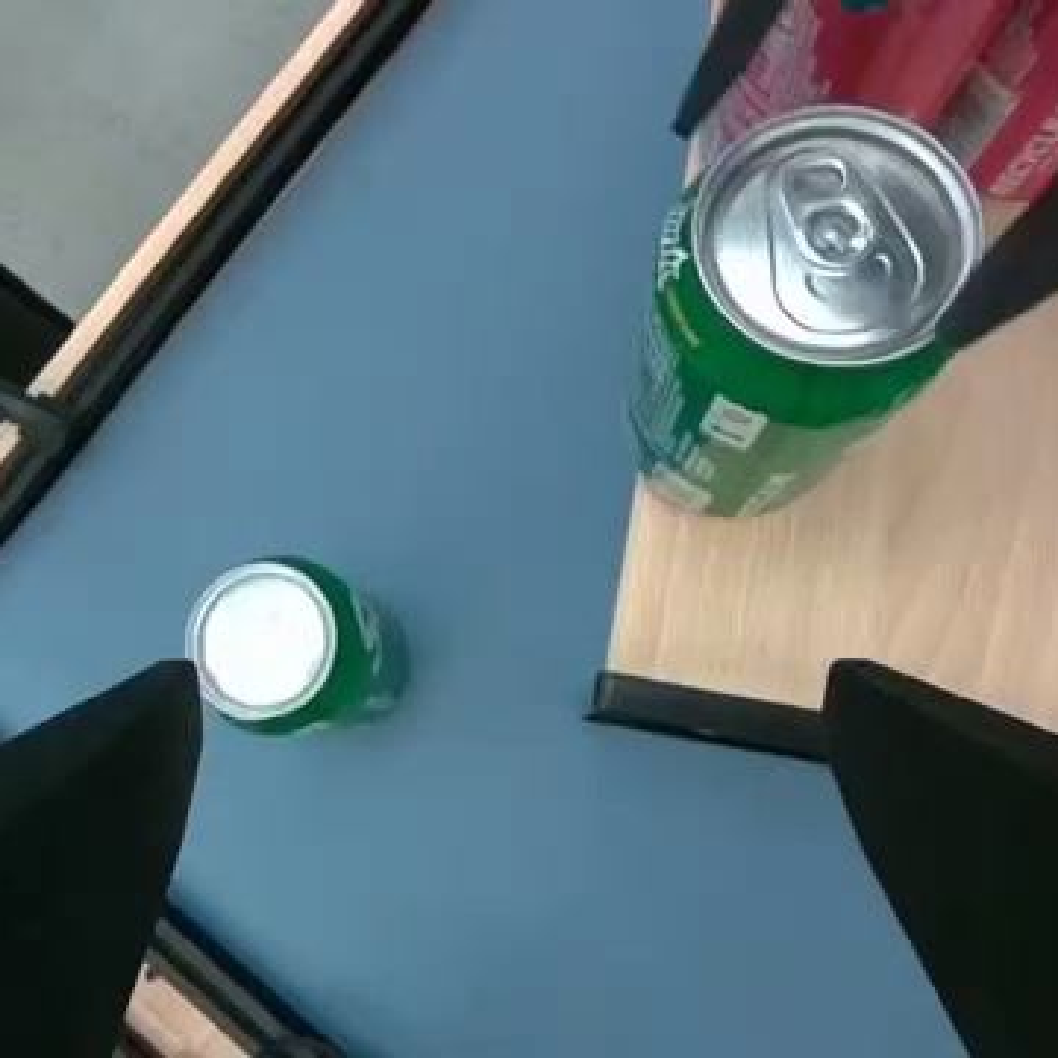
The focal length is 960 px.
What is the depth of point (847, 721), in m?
0.103
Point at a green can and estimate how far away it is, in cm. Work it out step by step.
Position in the image: (818, 236)
Edges: (658, 286), (932, 338)
Apparent span = √((932 − 658)² + (338 − 286)²) = 279 px
Actual span ≈ 5.7 cm
Depth = focal length × actual span / apparent span = 960 × 5.7 / 279 = 19.6 cm
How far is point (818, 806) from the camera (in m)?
0.434
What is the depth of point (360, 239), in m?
0.501
